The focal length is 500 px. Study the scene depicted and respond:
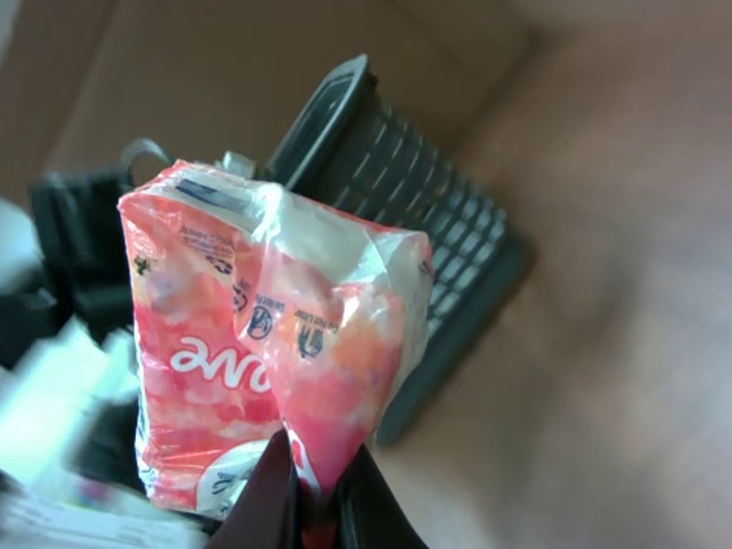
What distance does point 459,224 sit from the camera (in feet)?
1.796

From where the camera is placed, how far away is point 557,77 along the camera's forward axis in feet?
2.415

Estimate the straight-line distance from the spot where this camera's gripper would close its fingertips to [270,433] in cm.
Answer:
1.0

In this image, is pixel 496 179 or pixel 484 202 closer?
pixel 484 202

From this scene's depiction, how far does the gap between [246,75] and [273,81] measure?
4.6cm

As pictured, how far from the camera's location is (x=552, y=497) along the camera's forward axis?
15.86 inches

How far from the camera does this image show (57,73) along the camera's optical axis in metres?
0.717

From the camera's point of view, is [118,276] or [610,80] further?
[610,80]

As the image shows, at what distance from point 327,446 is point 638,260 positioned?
0.452m

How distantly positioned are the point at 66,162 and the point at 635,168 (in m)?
0.804

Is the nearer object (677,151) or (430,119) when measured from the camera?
(677,151)

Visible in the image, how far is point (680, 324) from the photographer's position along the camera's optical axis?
0.393 meters

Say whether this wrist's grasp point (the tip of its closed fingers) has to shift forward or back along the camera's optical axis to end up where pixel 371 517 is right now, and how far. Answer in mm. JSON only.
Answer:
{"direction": "back", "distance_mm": 32}

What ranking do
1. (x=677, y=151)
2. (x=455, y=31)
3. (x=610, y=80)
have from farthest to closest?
1. (x=455, y=31)
2. (x=610, y=80)
3. (x=677, y=151)

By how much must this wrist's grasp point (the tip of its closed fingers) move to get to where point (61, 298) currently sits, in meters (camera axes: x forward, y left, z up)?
(0.250, 0.216, 0.017)

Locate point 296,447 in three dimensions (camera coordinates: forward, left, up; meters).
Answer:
(0.075, 0.011, -0.026)

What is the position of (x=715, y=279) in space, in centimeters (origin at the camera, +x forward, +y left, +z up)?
(38.7, -25.6, -0.4)

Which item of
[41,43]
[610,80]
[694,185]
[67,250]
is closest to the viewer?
[67,250]

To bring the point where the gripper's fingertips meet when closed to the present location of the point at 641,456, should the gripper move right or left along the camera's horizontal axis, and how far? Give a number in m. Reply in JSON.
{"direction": "right", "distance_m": 0.201}

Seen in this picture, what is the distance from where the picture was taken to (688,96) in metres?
0.504

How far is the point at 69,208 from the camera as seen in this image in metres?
0.324

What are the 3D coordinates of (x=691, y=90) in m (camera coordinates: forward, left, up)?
(0.504, -0.312, 0.177)

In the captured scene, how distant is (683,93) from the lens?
51.2 centimetres

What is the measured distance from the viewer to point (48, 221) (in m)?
0.327

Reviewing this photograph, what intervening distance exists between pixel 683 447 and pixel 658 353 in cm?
7.4

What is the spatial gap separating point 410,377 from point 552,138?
0.359 meters

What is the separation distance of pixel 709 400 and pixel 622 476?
0.078m
